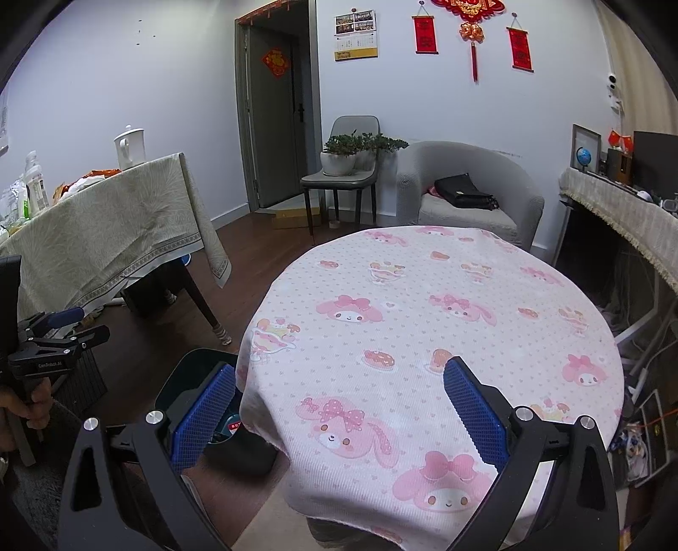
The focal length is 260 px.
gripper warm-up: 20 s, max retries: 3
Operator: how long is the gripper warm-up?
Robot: The gripper warm-up is 20 s.
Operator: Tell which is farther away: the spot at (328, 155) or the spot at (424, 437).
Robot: The spot at (328, 155), it's more distant.
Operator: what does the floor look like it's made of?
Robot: It looks like dark brown wood or wood-look planks.
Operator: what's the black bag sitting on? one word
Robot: Armchair
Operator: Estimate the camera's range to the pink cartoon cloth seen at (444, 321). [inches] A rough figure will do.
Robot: It's 10 inches away.
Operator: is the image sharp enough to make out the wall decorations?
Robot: Yes, the red hangings on the back wall are clear enough to make out.
